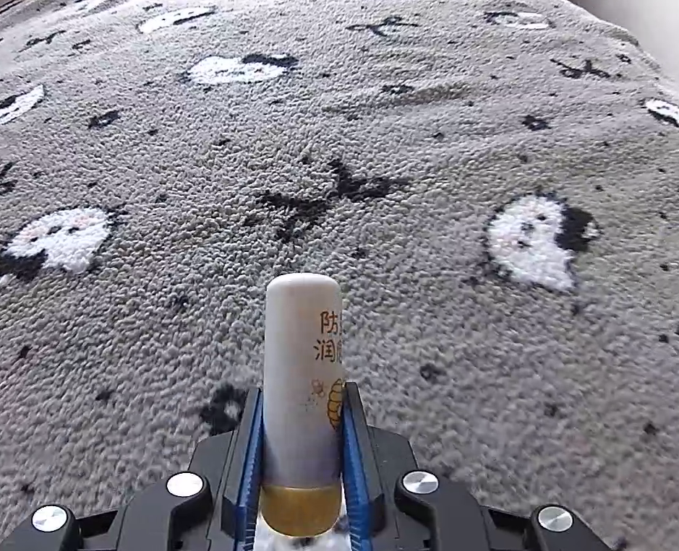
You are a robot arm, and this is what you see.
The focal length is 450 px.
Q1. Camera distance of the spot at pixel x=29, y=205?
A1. 26.7 cm or so.

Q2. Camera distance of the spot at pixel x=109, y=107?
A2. 33.5 cm or so.

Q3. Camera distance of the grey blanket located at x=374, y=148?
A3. 30.1 cm or so.

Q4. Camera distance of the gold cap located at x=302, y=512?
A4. 9.8 cm or so.

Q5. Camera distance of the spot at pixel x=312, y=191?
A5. 27.4 cm or so.

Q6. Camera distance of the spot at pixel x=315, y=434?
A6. 9.8 cm or so.

